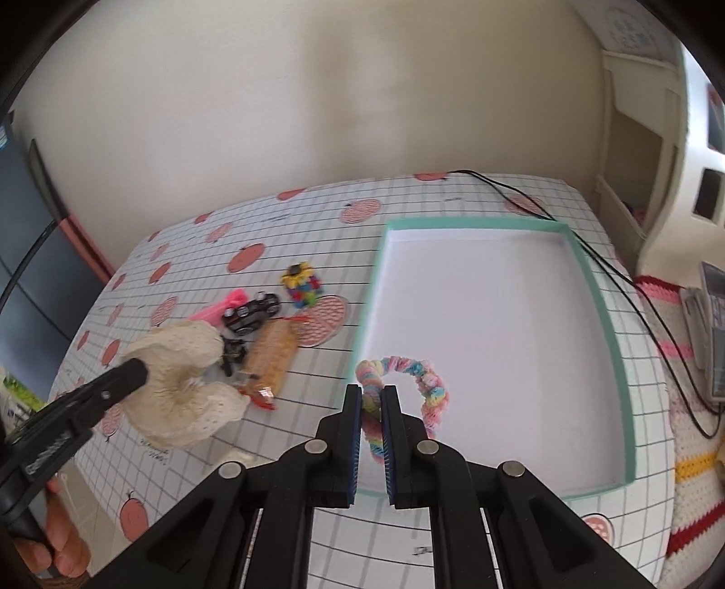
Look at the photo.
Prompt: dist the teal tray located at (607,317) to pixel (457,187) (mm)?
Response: Approximately 319 mm.

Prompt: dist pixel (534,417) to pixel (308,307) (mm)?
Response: Approximately 255 mm.

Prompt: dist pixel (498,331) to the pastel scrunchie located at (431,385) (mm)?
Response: Approximately 124 mm.

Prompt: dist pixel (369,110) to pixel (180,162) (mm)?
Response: Approximately 551 mm.

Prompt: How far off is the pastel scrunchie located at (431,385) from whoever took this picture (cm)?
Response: Close to 14.9 cm.

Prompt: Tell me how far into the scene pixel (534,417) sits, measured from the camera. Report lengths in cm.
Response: It's roughly 18.2 cm from the lens.

